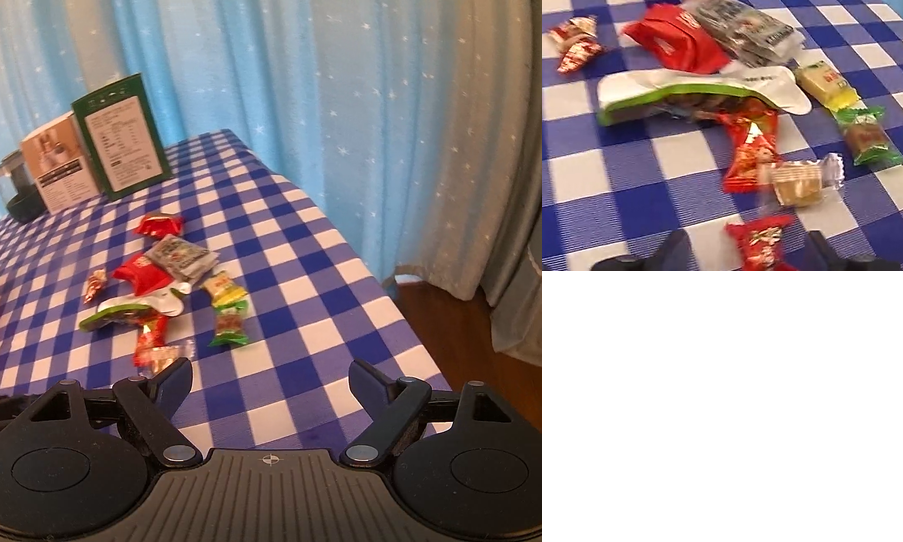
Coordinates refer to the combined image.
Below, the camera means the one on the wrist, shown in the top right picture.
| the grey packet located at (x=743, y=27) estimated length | 8.7 centimetres |
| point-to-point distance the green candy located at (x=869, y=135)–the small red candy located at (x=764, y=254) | 10.3 centimetres |
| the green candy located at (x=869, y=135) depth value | 24.4 centimetres |
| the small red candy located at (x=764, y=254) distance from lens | 17.8 centimetres |
